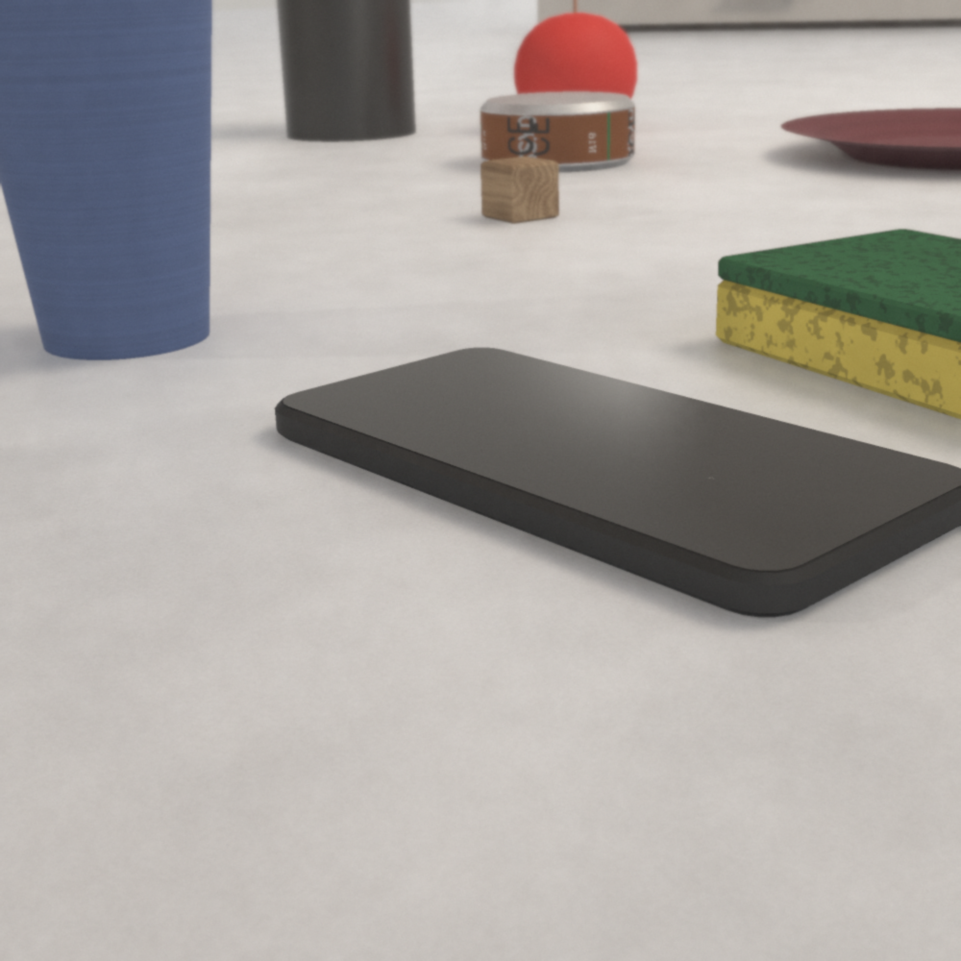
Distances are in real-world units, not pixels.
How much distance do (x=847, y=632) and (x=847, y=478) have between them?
0.050 metres

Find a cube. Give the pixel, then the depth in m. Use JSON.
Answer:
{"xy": [520, 189], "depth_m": 0.567}

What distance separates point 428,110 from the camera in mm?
1058

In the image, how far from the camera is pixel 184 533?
0.261 meters

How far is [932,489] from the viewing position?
0.250 m

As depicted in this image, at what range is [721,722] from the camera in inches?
7.50

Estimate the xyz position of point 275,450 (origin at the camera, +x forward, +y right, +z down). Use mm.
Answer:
(306, -47, -7)

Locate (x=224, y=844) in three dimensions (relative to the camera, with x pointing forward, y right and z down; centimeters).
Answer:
(16.7, -3.2, 4.5)

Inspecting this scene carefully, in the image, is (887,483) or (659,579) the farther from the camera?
(887,483)

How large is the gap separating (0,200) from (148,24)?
36.3cm

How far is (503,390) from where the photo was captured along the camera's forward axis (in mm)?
316

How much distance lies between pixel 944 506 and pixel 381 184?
494 mm

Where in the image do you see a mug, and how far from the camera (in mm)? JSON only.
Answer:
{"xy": [347, 69], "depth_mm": 860}

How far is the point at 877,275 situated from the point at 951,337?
0.148 ft

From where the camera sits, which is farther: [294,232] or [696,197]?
[696,197]

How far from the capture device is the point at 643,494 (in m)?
0.251

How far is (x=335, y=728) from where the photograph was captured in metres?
0.192

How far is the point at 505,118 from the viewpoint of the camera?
711mm

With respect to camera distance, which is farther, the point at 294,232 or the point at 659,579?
the point at 294,232
